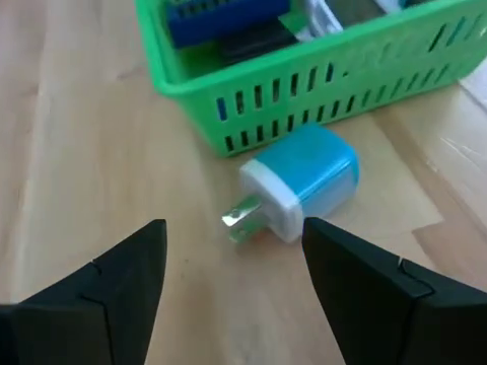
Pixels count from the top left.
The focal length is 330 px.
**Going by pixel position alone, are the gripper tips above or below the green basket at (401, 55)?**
Below

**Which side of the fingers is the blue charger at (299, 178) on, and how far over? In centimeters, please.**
right 1.9

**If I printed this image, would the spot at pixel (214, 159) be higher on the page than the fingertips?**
Yes

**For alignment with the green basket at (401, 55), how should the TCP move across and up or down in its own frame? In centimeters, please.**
right 6.0, then up 5.6

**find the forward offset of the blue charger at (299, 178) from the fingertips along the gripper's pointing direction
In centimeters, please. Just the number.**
0.8

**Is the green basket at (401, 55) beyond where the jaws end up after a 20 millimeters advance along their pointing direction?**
Yes

